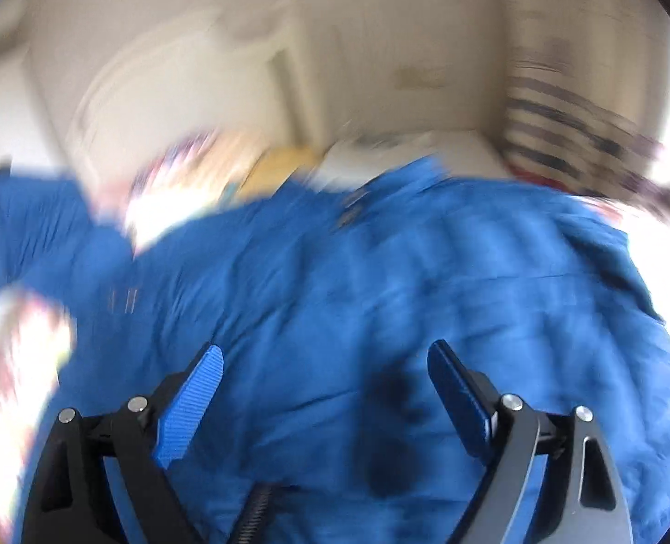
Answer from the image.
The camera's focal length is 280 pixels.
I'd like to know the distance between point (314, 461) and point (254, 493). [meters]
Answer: 0.036 meters
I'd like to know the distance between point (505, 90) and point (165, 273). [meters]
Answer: 1.037 meters
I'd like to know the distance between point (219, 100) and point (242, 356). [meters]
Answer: 1.048 meters
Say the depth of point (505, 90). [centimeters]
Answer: 67.5 centimeters
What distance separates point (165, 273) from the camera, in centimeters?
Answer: 24.3 centimeters
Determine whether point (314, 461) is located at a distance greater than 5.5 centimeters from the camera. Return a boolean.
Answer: true
